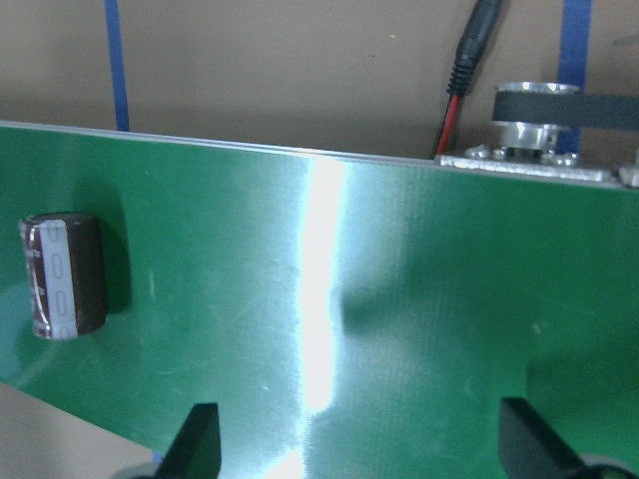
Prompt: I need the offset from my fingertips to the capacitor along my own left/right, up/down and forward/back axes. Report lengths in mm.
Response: left 121 mm, up 50 mm, forward 40 mm

